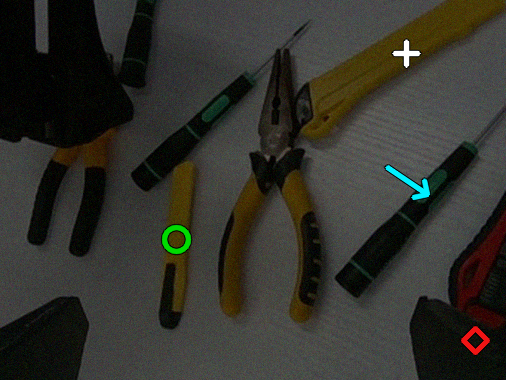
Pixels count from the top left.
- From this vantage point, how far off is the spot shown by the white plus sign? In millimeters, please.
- 323 mm
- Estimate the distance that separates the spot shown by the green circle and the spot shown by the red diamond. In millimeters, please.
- 262 mm
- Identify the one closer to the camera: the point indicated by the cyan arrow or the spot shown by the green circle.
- the point indicated by the cyan arrow
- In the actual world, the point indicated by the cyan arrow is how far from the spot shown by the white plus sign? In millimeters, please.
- 81 mm
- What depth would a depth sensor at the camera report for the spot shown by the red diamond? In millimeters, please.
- 107 mm
